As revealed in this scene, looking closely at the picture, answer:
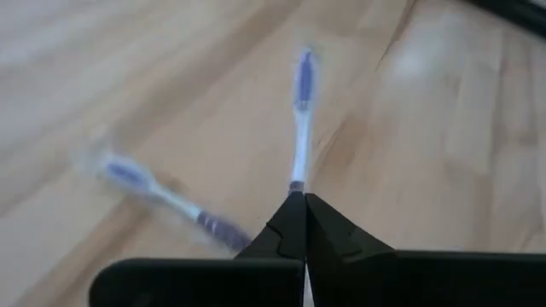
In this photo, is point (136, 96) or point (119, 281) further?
point (136, 96)

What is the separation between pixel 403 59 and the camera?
0.316m

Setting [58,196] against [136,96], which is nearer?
[58,196]

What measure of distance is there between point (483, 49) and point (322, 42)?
0.242 meters

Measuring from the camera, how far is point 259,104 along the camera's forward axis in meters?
0.233

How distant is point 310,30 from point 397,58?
0.104m

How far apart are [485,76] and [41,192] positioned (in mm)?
449

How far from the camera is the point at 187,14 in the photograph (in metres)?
0.277

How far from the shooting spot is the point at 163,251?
158mm

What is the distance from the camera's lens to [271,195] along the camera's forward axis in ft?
0.626

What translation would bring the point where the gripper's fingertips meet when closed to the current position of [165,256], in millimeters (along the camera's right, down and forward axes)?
(-73, 38, 48)

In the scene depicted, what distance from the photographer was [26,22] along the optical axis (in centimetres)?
22.7

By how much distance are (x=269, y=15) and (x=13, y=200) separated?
27.4 centimetres

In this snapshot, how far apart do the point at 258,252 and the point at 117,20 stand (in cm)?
27.8

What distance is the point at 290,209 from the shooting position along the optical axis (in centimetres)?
8.8

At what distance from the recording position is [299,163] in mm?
204

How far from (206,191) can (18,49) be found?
0.188 m

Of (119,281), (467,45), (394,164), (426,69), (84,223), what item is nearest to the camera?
(119,281)

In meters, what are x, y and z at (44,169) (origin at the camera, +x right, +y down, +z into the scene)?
(-0.142, 0.008, 0.168)

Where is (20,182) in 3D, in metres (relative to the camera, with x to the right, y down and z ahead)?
(-0.150, 0.016, 0.161)

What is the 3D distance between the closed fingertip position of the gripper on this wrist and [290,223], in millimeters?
33

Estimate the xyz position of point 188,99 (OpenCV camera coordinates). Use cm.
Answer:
(-7.0, -4.5, 22.0)

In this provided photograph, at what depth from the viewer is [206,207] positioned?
177 millimetres

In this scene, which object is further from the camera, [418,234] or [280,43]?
[280,43]

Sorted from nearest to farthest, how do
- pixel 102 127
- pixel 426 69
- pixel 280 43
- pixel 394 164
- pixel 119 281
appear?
pixel 119 281, pixel 102 127, pixel 394 164, pixel 280 43, pixel 426 69

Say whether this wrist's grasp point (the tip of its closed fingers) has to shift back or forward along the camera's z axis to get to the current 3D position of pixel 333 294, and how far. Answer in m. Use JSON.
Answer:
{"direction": "back", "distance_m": 0.042}

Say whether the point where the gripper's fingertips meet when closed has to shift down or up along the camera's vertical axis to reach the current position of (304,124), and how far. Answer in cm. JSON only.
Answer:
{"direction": "up", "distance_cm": 4.5}
